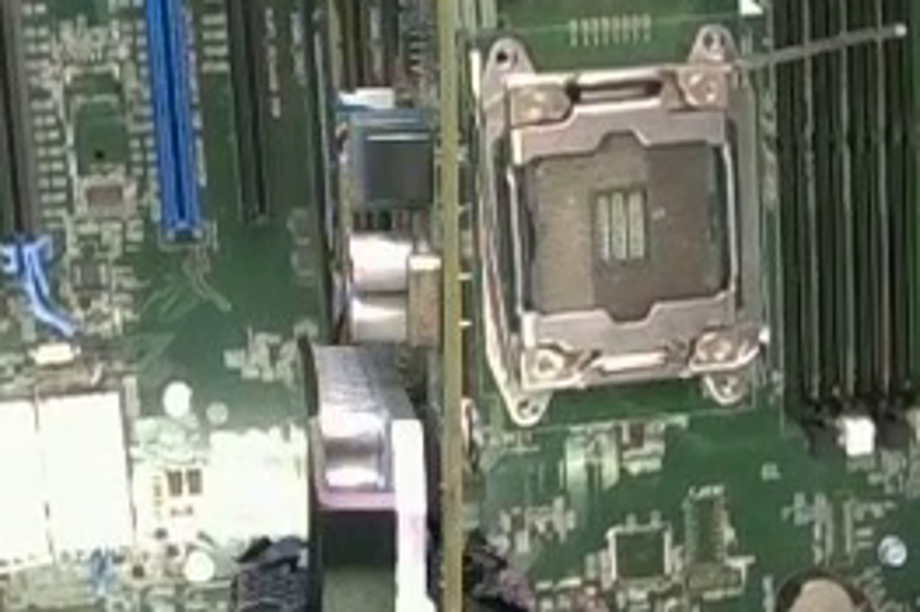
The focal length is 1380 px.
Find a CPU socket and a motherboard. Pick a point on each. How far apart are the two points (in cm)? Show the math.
CPU socket: pixel (620, 173), depth ≈ 36.4 cm
Motherboard: pixel (47, 40), depth ≈ 35.1 cm
Gap in the image plane ≈ 15.3 cm
Depth gap = 36.4 − 35.1 = 1.3 cm
Total distance = √(gap in the image plane² + depth gap²) = √(15.3² + 1.3²) = 15.4 cm
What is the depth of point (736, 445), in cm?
37.9
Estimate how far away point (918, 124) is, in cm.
37.1
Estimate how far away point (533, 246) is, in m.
0.364
